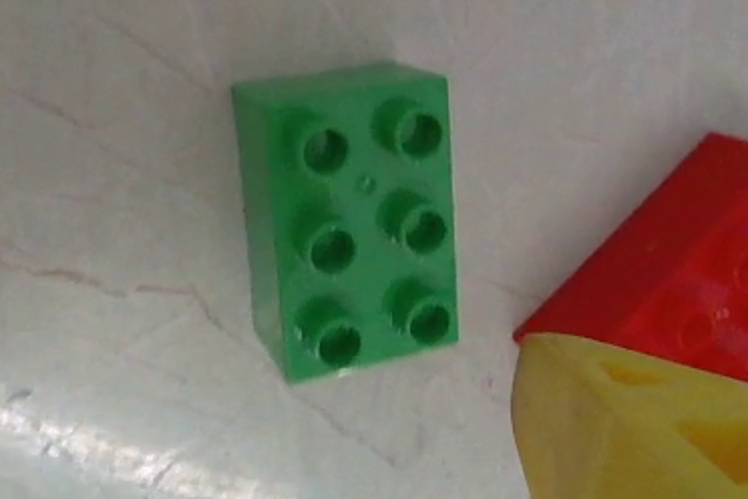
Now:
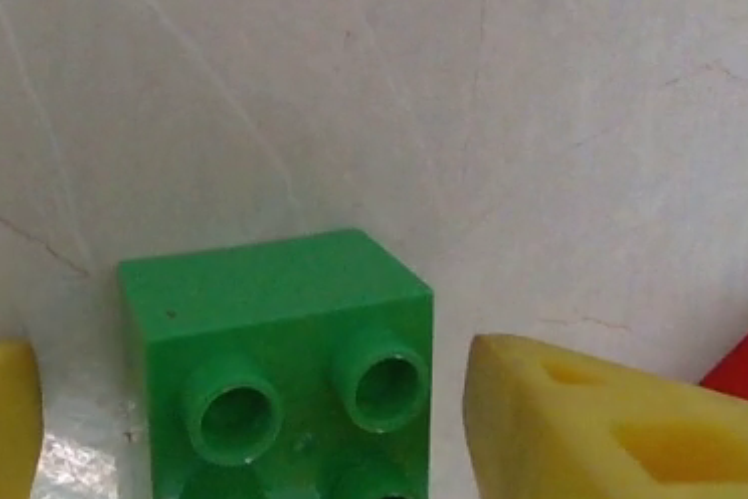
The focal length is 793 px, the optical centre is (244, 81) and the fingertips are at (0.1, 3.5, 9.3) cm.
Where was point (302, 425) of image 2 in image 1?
[366, 167]
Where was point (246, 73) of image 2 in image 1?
out of view
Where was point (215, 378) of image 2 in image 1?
[310, 127]
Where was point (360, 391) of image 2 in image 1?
[403, 137]
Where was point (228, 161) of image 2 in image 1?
[302, 13]
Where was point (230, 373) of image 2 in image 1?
[319, 123]
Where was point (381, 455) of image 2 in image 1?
[419, 190]
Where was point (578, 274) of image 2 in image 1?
[558, 100]
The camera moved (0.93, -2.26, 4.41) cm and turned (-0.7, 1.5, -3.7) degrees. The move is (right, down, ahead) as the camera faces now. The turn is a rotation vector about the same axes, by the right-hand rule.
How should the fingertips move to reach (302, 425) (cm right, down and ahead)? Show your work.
Same point in image 1: (366, 167)
Lens distortion: small
Corrected for the turn = (366, 167) rotated by (0.7, -1.5, 3.7) degrees = (339, 164)
Shift in y = 164 − 425 = -261 px
Pixels from centre = 164 − 81 = 83 px
Depth = (focal length × move down − pixels from centre × move ahead) ÷ shift = (793 × (-2.26) − 83 × 4.41) ÷ (-261) = (-1792.18 − 366.03) ÷ (-261) = -2158.21 ÷ (-261) = 8.3 cm
Right of the camera = (x − centre x) × depth ÷ focal length = (302 − 244) × 8.3 ÷ 793 = 0.6 cm
Down from the camera = (y − centre y) × depth ÷ focal length = (425 − 81) × 8.3 ÷ 793 = 3.6 cm
From the fingertips = (right, down, depth) − fingertips = (0.6, 3.6, 8.3) − (0.1, 3.5, 9.3) = (0.5, 0.1, -1.0) cm
Between the fingers? yes
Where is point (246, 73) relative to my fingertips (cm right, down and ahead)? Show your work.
Same point in image 1: out of view, so can't triangulate
Depth by eye ≈ 9.4 cm
Right of the camera = (x − centre x) × depth ÷ focal length = (246 − 244) × 9.4 ÷ 793 = 0.0 cm
Down from the camera = (y − centre y) × depth ÷ focal length = (73 − 81) × 9.4 ÷ 793 = -0.1 cm
From the fingertips = (right, down, depth) − fingertips = (0.0, -0.1, 9.4) − (0.1, 3.5, 9.3) = (-0.1, -3.6, 0.1) cm
Between the fingers? no
